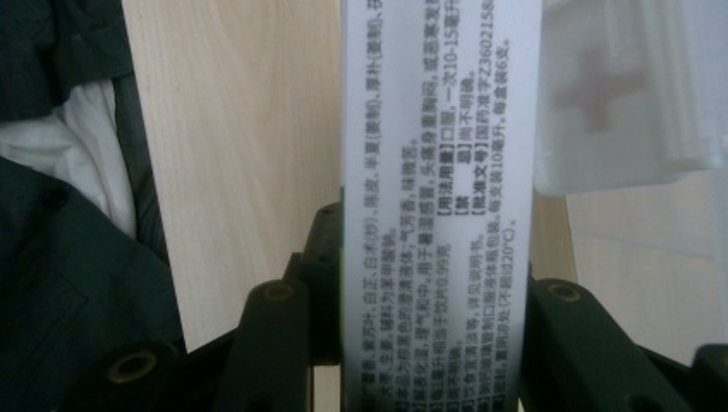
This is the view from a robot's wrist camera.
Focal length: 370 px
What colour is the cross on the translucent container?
Faded pinkish red
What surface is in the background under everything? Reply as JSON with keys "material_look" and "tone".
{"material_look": "wood grain", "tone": "light"}
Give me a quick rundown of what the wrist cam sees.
A white box panel covered in printed Chinese text is held up close between the dark gripper fingers. Behind it is a light wood-look surface, with a translucent container marked with a cross at upper right. Dark clothing with a bit of white fabric shows along the left side.
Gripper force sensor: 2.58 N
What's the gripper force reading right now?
The gripper force sensor reads 2.58 N.
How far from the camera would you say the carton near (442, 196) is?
62 mm.
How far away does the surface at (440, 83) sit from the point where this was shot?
60 mm.
